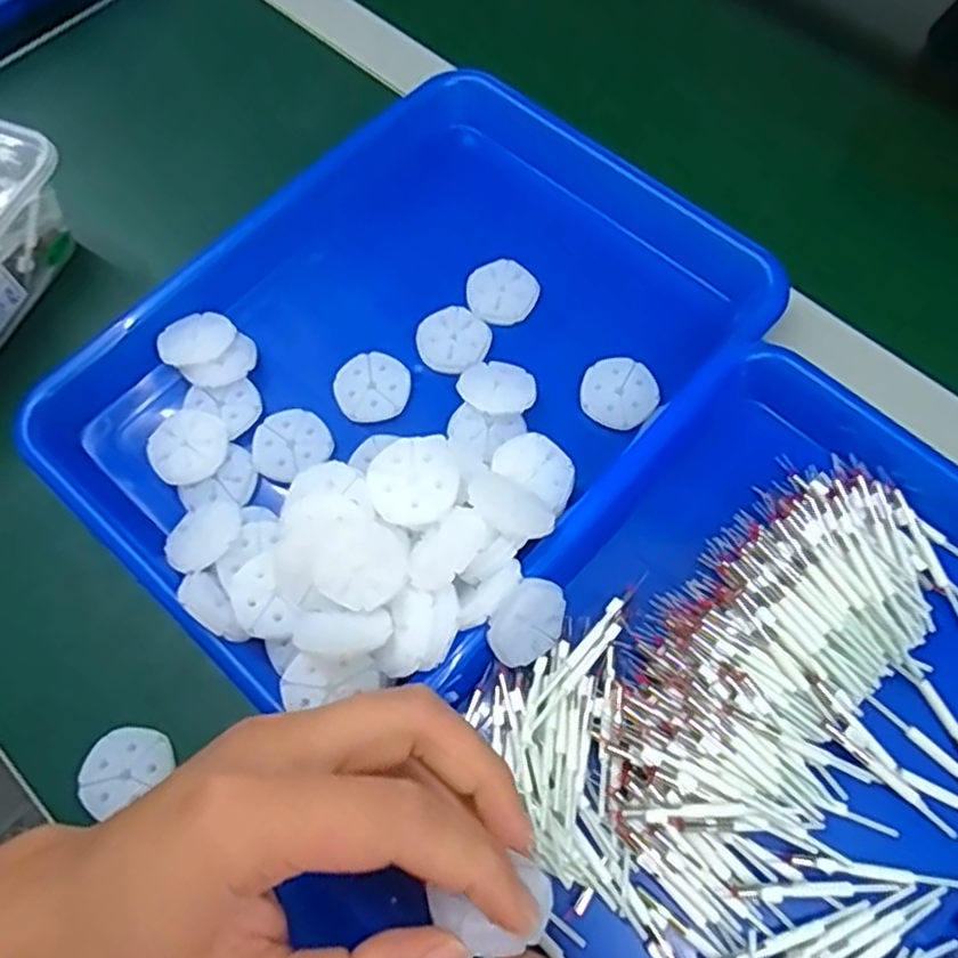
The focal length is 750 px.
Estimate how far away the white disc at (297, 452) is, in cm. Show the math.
Opposite edges: (253, 465), (324, 422)
Actual span ≈ 4.1 cm
Apparent span = √((324 − 253)² + (465 − 422)²) = 83 px
Depth = focal length × actual span ÷ apparent span = 750 × 4.1 ÷ 83 = 37.0 cm
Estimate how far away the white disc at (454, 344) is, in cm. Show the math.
Opposite edges: (415, 340), (492, 340)
Actual span ≈ 4.0 cm
Apparent span = 492 − 415 = 77 px
Depth = focal length × actual span ÷ apparent span = 750 × 4.0 ÷ 77 = 39.0 cm
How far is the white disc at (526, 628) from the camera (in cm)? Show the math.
Opposite edges: (526, 578), (526, 666)
Actual span ≈ 3.7 cm
Apparent span = 666 − 578 = 88 px
Depth = focal length × actual span ÷ apparent span = 750 × 3.7 ÷ 88 = 31.5 cm
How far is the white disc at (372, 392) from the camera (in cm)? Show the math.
Opposite edges: (332, 387), (411, 387)
Actual span ≈ 4.0 cm
Apparent span = 411 − 332 = 79 px
Depth = focal length × actual span ÷ apparent span = 750 × 4.0 ÷ 79 = 38.0 cm
